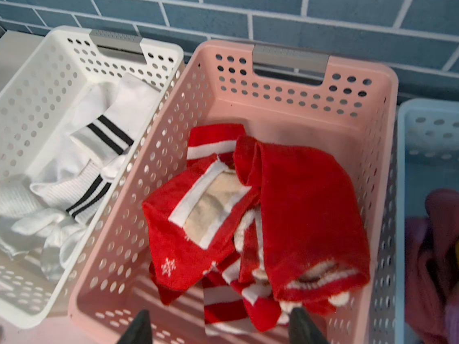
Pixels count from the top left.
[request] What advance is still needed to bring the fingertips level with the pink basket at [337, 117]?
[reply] About 26.3 cm along the axis.
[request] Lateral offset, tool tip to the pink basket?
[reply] Roughly 15.2 cm right for the pink basket.
